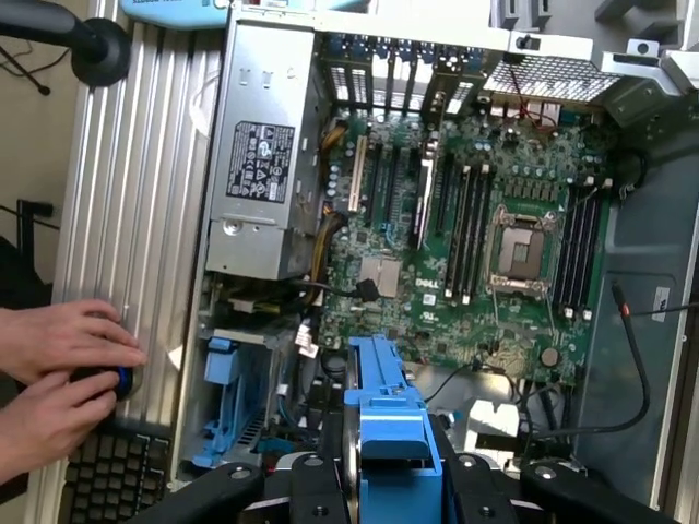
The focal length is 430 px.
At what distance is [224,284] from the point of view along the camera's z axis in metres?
0.40

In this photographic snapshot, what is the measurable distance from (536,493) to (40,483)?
67.6 cm

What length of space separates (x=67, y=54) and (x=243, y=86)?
1.51m

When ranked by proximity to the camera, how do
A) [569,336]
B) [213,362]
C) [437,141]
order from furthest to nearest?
1. [569,336]
2. [437,141]
3. [213,362]

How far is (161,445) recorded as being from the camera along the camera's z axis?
0.52 metres

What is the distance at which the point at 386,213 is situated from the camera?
1.618 ft

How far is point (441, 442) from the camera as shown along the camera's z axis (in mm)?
110

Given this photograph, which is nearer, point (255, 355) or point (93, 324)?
point (255, 355)

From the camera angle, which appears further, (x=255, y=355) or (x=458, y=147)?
(x=458, y=147)

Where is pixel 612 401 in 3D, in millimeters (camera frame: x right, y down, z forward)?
(267, 136, 430)

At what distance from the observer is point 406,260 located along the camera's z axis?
19.74 inches

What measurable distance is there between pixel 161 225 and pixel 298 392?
0.893 feet

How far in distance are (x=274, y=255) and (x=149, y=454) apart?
13.19 inches

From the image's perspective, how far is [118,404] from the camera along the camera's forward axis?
54.9 centimetres

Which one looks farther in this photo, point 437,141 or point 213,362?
point 437,141

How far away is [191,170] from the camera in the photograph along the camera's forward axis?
0.54 m

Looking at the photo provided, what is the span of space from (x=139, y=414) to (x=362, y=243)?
362 mm

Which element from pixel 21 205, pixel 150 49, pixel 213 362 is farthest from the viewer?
pixel 21 205

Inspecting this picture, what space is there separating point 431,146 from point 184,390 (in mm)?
328

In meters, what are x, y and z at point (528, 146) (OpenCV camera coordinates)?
(0.205, -0.138, 0.489)

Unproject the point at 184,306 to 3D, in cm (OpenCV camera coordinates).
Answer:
(-20.9, 5.0, 54.4)

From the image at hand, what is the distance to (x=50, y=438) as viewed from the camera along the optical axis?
44.1 centimetres

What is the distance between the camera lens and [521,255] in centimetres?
49.2
